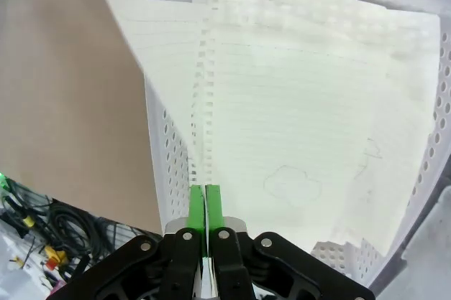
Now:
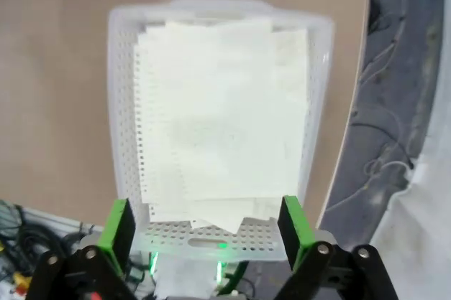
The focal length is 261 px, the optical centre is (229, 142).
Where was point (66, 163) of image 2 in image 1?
[95, 156]
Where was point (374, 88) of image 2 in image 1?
hidden
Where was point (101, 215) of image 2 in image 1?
[137, 217]
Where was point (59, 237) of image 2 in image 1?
[93, 217]
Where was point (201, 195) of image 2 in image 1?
[266, 216]
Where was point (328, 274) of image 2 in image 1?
on the gripper
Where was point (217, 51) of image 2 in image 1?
[315, 28]
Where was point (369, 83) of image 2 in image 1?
hidden
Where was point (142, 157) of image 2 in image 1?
[192, 164]
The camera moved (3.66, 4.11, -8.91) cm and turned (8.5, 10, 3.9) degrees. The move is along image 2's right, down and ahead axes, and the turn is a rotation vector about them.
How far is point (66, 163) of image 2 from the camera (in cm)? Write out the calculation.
Same point in image 1: (95, 156)
Lens distortion: too large to triangulate
Estimated depth ~ 35.1 cm
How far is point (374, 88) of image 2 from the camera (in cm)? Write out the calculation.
Same point in image 1: hidden, so can't triangulate
Estimated depth ~ 114.7 cm
